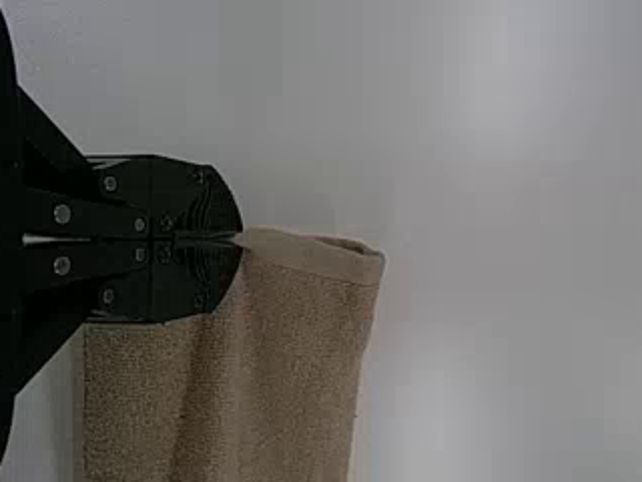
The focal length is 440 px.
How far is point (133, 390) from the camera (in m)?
0.216
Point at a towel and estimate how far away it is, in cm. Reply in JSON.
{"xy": [217, 398], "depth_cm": 22.9}
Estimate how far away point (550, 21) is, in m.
0.306
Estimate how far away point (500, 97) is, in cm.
29.9
